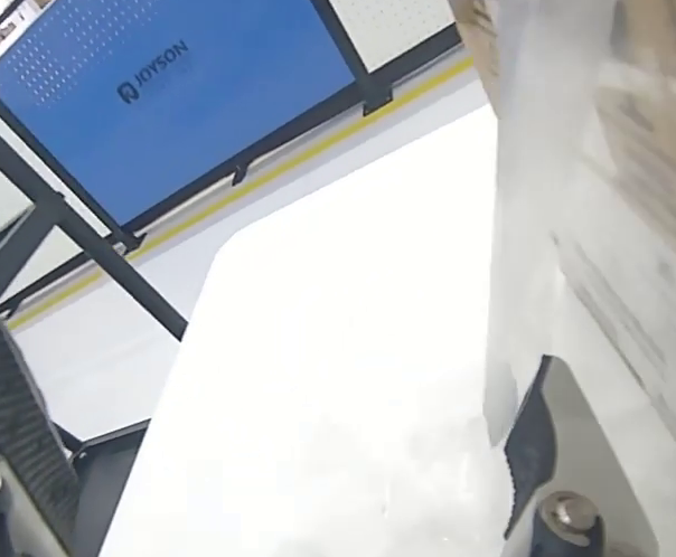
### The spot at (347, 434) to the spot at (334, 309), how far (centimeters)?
9.1 cm.

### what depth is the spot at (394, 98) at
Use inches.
91.7 in.

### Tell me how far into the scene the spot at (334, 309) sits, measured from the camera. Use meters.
0.313 m.

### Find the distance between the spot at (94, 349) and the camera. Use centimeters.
207.3 cm.

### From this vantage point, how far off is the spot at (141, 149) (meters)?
2.536 m.

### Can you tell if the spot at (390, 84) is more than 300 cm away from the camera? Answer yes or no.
No.

